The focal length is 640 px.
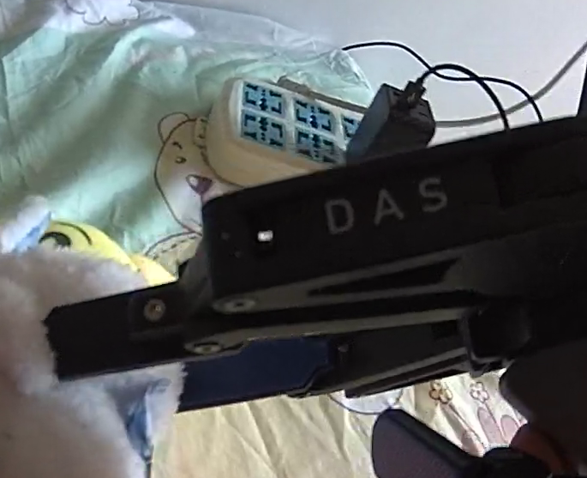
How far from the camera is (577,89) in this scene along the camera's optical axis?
0.873 meters

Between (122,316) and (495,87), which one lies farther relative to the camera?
(495,87)

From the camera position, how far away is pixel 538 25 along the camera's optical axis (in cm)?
75.6

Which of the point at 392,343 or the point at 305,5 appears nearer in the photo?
the point at 392,343

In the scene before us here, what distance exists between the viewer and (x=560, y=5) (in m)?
0.738

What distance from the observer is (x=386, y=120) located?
413 mm

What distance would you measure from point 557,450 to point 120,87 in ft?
1.365

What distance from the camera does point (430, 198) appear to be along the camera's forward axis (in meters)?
0.101

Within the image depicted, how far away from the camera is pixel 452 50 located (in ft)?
2.437

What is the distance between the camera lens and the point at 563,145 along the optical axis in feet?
0.327

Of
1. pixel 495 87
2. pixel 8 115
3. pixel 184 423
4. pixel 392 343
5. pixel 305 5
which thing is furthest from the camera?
pixel 495 87

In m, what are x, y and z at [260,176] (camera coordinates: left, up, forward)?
(0.022, 0.043, 0.443)

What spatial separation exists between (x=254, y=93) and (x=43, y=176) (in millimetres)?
177

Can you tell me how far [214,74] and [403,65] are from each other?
10.75 inches

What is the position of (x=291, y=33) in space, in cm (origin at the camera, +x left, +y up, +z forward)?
(-0.3, 20.8, 63.0)

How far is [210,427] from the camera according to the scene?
0.315 m

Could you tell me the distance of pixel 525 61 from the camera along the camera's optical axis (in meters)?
0.796

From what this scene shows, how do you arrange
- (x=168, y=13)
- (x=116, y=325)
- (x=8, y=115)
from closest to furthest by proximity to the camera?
(x=116, y=325)
(x=8, y=115)
(x=168, y=13)

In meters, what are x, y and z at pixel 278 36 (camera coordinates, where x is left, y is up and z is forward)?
(0.010, 0.202, 0.618)

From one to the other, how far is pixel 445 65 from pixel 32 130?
52.7 cm

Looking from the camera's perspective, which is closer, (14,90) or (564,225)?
(564,225)

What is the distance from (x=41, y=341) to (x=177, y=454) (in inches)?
7.28

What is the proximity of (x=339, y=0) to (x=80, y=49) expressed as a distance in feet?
0.959
